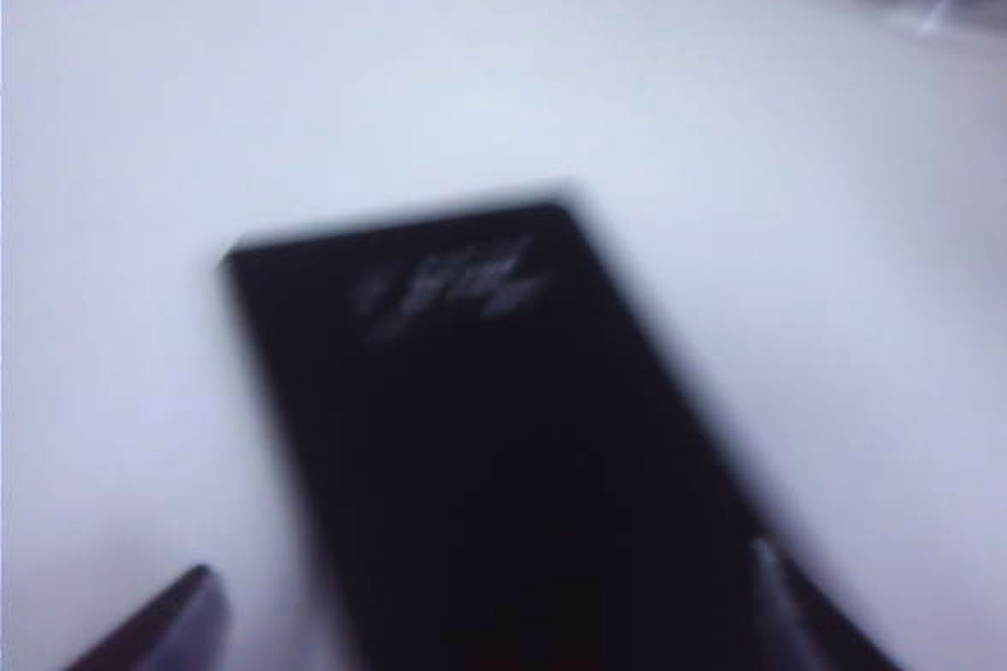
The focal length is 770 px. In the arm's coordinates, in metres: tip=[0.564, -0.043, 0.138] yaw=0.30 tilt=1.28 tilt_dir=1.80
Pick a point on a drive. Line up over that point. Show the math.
Drive: at (499, 433)
Where the gripper would land: (443, 666)
Gap right in the picture ≈ 0.006 m
Gap up in the picture ≈ 0.040 m
Picture right, in the arm's axes = (cos(yaw), sin(yaw)) = (cos(0.30), sin(0.30)) = (0.955, 0.296)
Picture up, in the arm's axes = (-sin(yaw), cos(yaw)) = (-0.296, 0.955)
Move = gap right × picture right + gap up × picture up = 0.006 × (0.955, 0.296) + 0.040 × (-0.296, 0.955) = (-0.006, 0.040) m
New position = tip + move = (0.564, -0.043) + (-0.006, 0.040) = (0.558, -0.003) m
Distance to move = √((-0.006)² + 0.040²) = 0.040 m
Lined up to begin with (within 0.02 m)? 0.040 ≥ 0.02, so no
